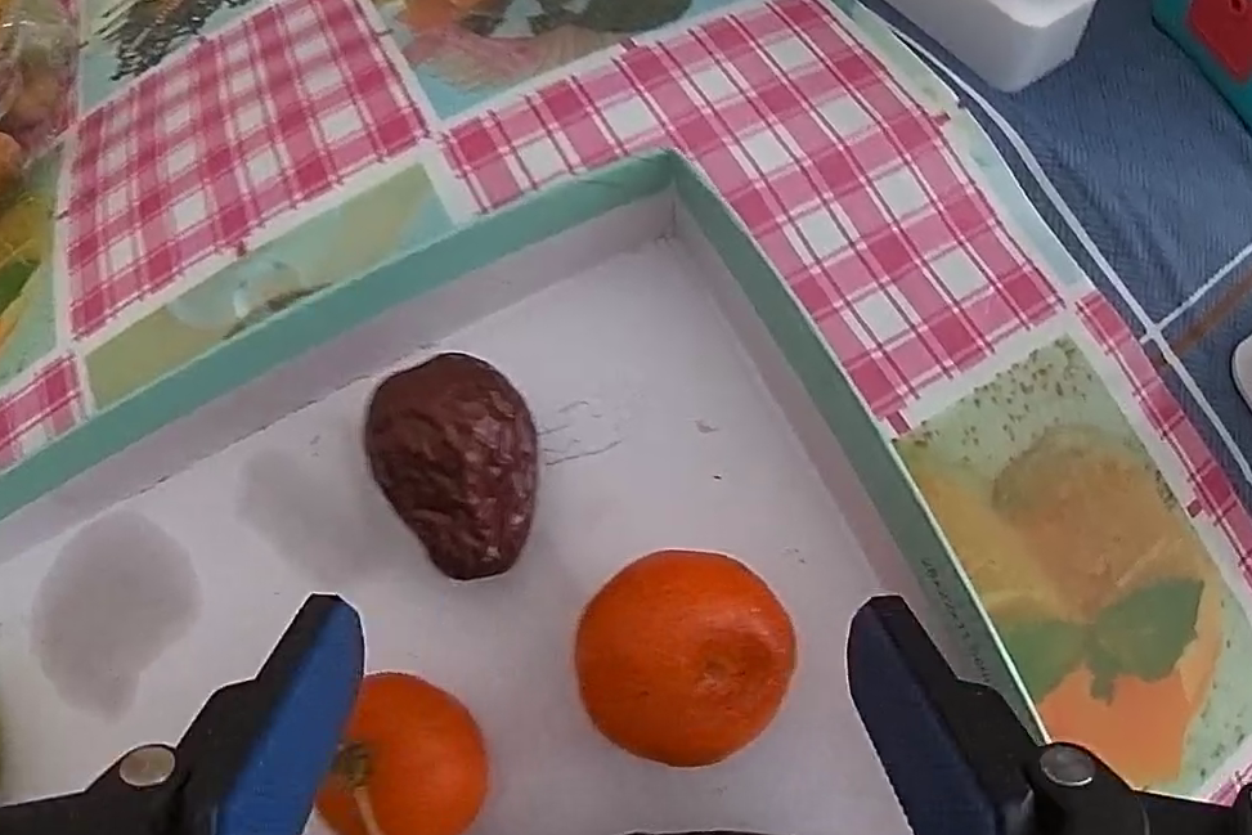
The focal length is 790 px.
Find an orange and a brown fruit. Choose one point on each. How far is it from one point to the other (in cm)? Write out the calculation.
Orange: pixel (685, 651), depth ~ 12.3 cm
Brown fruit: pixel (449, 425), depth ~ 14.5 cm
Offset in the image plane ~ 5.5 cm
Depth offset = 14.5 - 12.3 = 2.2 cm
Distance = sqrt(offset in the image plane**2 + depth offset**2) = sqrt(5.5**2 + 2.2**2) = 5.9 cm
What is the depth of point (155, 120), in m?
0.23
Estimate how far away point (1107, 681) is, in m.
0.14
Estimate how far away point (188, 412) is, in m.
0.17
